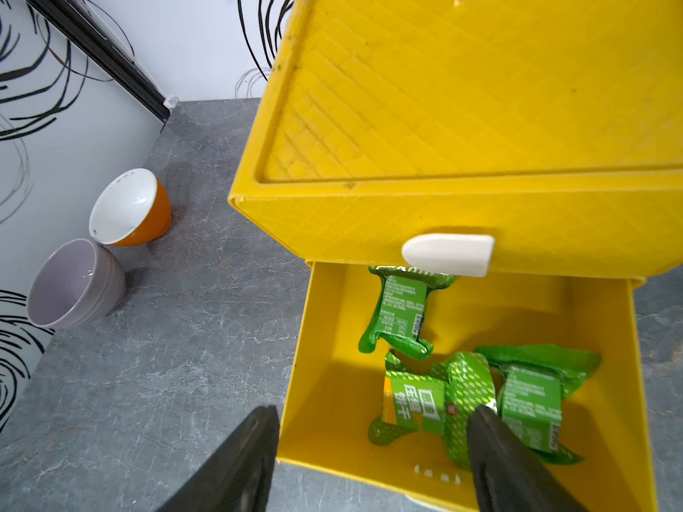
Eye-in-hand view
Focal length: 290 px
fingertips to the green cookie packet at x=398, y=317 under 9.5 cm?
No.
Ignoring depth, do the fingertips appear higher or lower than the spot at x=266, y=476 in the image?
Higher.
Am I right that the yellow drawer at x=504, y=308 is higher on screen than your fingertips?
Yes.
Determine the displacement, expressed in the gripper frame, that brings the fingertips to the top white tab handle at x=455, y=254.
Right by 3.5 cm, then up by 3.4 cm, then forward by 4.8 cm.
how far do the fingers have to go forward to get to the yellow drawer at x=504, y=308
11.2 cm.
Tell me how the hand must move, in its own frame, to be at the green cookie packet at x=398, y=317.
Right by 1.8 cm, then down by 4.5 cm, then forward by 10.9 cm.
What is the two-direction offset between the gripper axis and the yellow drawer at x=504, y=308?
Right by 9.6 cm, then down by 3.9 cm.
